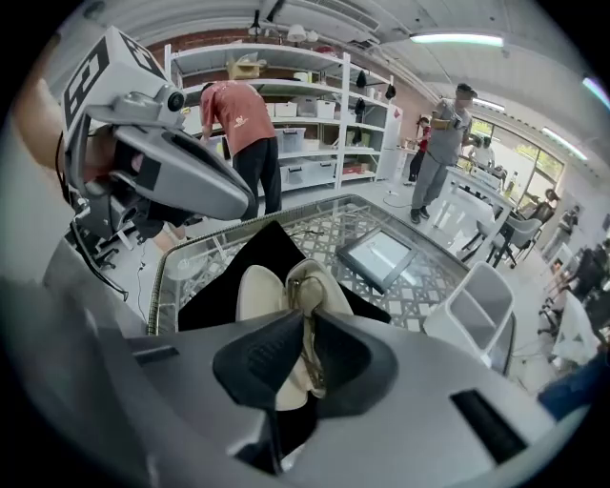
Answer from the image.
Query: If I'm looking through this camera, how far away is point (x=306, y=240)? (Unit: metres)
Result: 0.334
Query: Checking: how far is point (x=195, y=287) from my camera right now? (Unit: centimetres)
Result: 23.3
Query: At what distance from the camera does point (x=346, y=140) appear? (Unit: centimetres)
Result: 195.4
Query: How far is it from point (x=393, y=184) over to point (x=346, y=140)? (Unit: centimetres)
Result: 133.1
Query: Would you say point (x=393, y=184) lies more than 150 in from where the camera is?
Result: No
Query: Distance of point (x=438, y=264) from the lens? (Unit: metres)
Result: 0.260
